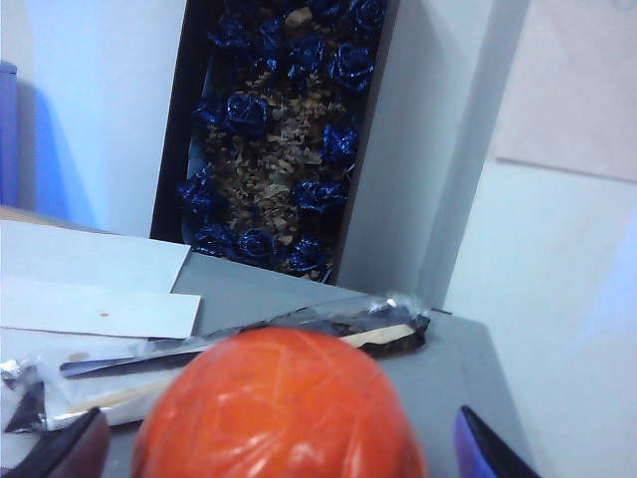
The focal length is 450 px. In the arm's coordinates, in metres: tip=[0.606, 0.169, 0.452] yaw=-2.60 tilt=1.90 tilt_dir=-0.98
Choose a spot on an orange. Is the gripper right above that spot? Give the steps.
Orange: pixel (280, 403)
Spot straight below the gripper: (280, 420)
Offset right in the picture ≈ -0.001 m
Offset up in the picture ≈ 0.004 m
Picture right, in the arm's axes = (cos(yaw), sin(yaw)) = (cos(-2.60), sin(-2.60)) = (-0.857, -0.516)
Picture up, in the arm's axes = (-sin(yaw), cos(yaw)) = (0.516, -0.857)
Move = offset right × picture right + offset up × picture up = -0.001 × (-0.857, -0.516) + 0.004 × (0.516, -0.857) = (0.003, -0.003) m
Target = tip + move = (0.606, 0.169) + (0.003, -0.003) = (0.609, 0.166) m
Length of the move = √(0.003² + (-0.003)²) = 0.004 m
Lined up (within 0.02 m)? 0.004 < 0.02, so yes
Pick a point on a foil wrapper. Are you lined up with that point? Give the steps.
Foil wrapper: pixel (341, 325)
Spot straight below the gripper: (280, 420)
Offset right in the picture ≈ 0.024 m
Offset up in the picture ≈ 0.154 m
Picture right, in the arm's axes = (cos(yaw), sin(yaw)) = (cos(-2.60), sin(-2.60)) = (-0.857, -0.516)
Picture up, in the arm's axes = (-sin(yaw), cos(yaw)) = (0.516, -0.857)
Move = offset right × picture right + offset up × picture up = 0.024 × (-0.857, -0.516) + 0.154 × (0.516, -0.857) = (0.059, -0.144) m
Target = tip + move = (0.606, 0.169) + (0.059, -0.144) = (0.665, 0.025) m
Length of the move = √(0.059² + (-0.144)²) = 0.156 m
Lined up (within 0.02 m)? 0.156 ≥ 0.02, so no
